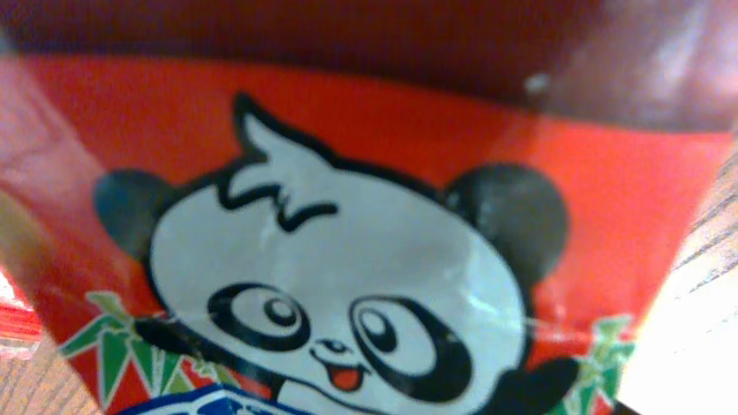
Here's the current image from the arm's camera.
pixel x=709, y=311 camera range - 9.1 cm
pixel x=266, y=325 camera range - 7.7 cm
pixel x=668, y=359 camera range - 9.7 cm
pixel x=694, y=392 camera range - 10.2 cm
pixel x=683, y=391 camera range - 10.2 cm
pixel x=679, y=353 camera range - 9.7 cm
